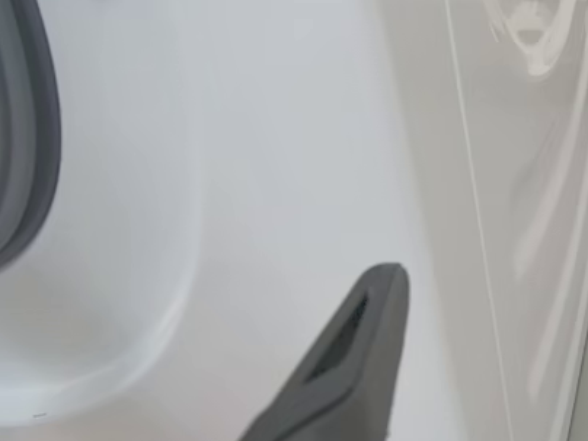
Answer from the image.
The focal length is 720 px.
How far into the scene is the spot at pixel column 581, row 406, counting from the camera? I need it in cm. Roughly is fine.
54 centimeters

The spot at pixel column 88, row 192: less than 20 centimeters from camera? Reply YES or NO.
NO

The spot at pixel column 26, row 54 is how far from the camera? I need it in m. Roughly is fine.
0.26 meters

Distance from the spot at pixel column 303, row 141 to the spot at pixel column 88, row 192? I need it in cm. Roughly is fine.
12 centimeters

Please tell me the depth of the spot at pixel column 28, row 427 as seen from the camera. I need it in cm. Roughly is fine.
40 centimeters

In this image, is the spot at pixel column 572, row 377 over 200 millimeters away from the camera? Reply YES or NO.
YES

